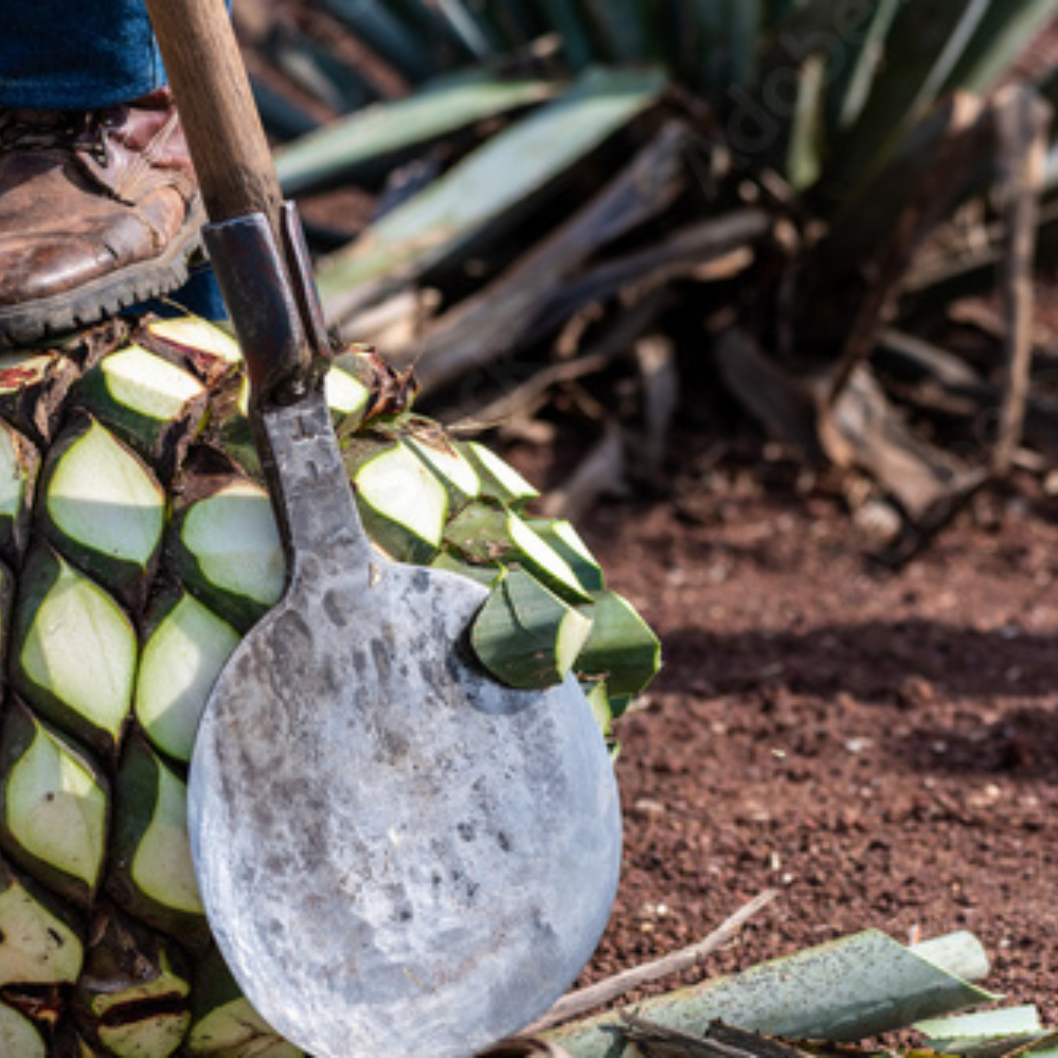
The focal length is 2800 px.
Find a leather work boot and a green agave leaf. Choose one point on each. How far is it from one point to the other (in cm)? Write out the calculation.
Leather work boot: pixel (68, 223), depth ≈ 155.8 cm
Green agave leaf: pixel (799, 999), depth ≈ 143.1 cm
Difference across the image ≈ 56.5 cm
Depth difference = 155.8 - 143.1 = 12.7 cm
Straight-line distance = √(difference across the image² + depth difference²) = √(56.5² + 12.7²) = 57.9 cm
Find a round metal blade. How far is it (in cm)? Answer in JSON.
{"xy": [398, 821], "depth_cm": 134.5}
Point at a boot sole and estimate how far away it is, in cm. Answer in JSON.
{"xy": [68, 303], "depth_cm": 147.1}
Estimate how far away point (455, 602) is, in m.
1.360
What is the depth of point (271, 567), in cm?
136.1
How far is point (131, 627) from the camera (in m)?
1.347
